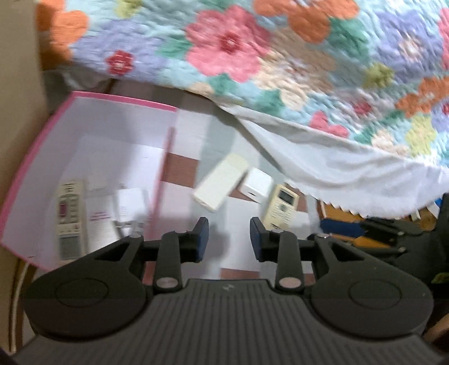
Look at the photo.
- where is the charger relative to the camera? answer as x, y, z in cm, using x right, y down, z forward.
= (-14.4, 4.9, 29.0)
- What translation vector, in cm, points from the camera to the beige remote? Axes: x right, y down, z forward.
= (10.7, 6.1, 39.6)
